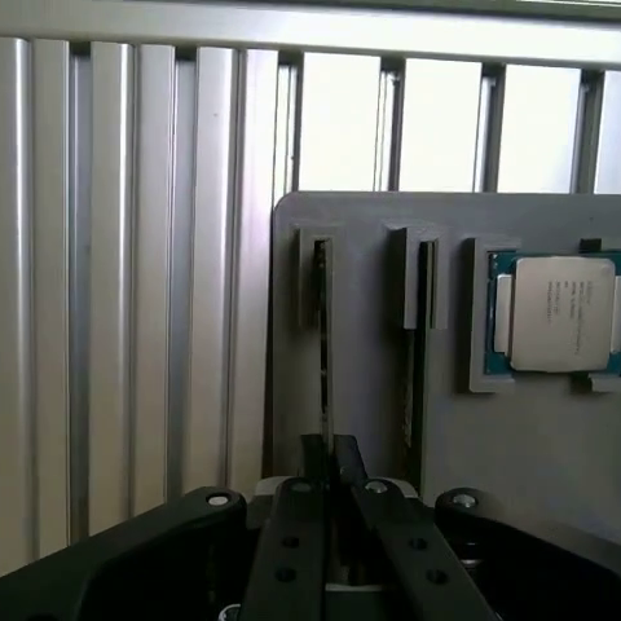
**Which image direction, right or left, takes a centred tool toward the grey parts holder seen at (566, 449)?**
Right

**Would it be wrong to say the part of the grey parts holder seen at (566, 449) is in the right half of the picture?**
No

